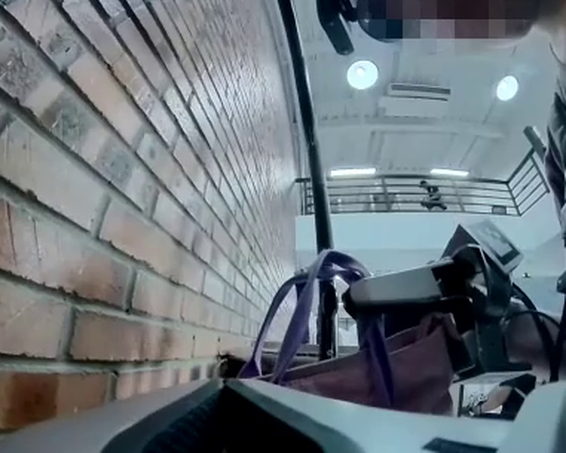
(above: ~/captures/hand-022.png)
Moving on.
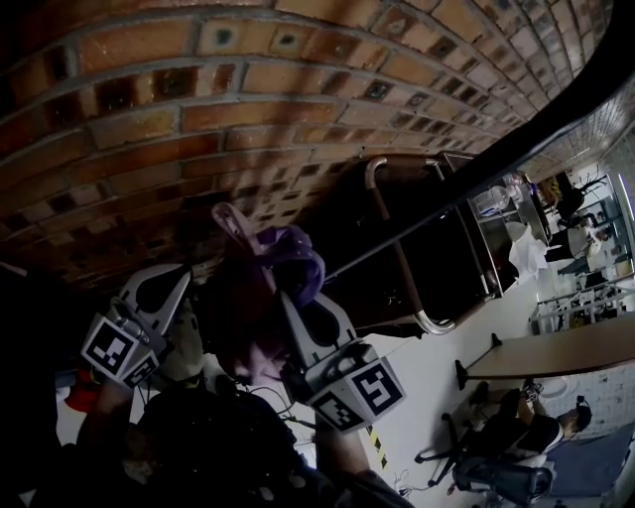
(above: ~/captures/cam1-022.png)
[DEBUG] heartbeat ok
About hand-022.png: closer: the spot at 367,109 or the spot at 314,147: spot at 314,147
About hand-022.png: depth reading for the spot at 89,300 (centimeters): 15.6
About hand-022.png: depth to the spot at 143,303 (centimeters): 23.3
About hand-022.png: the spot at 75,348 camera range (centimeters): 12.7
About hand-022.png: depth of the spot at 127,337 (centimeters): 19.5
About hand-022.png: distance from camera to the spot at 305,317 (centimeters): 19.7
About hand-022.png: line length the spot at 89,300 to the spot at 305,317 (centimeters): 21.0
